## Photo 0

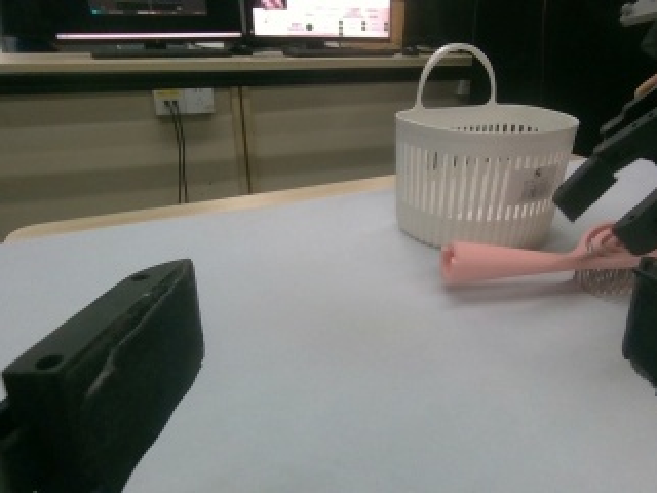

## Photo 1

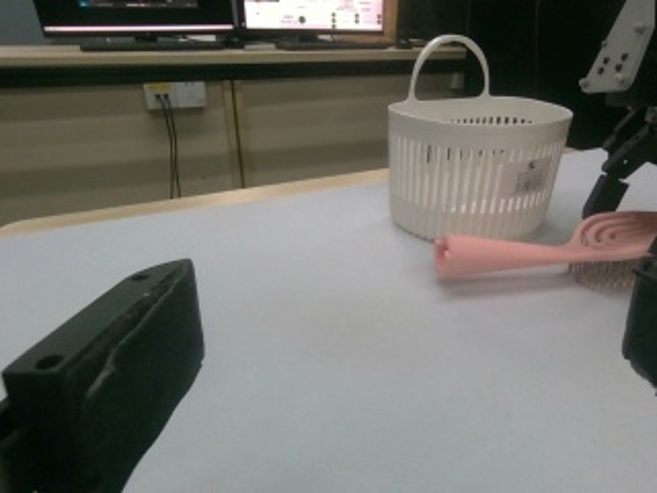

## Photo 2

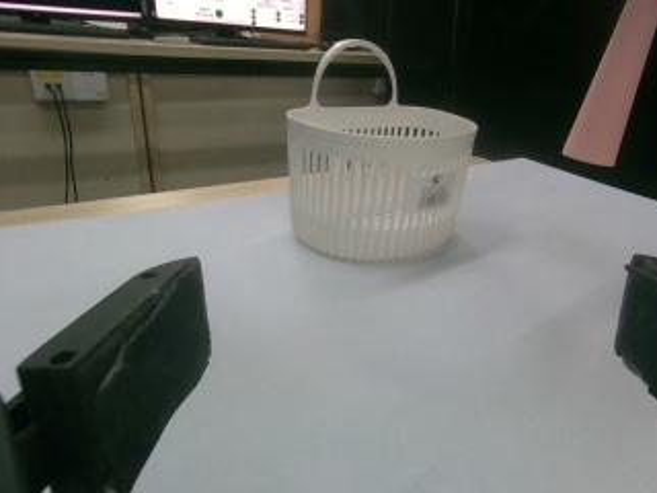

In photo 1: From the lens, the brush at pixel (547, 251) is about 11.6 in away.
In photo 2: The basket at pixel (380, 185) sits 12.3 in from the camera.
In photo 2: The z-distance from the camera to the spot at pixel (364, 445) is 7.7 in.
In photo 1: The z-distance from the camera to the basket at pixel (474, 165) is 12.7 in.
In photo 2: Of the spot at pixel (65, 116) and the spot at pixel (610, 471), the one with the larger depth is the spot at pixel (65, 116).
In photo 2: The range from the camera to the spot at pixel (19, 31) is 49.5 in.
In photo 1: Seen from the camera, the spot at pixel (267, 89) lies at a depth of 58.4 in.
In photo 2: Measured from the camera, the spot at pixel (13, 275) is 12.1 in away.
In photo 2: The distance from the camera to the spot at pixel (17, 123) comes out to 48.6 in.
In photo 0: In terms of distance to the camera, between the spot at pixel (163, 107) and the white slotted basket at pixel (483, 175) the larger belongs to the spot at pixel (163, 107).
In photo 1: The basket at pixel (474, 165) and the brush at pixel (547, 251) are 3.2 in apart.
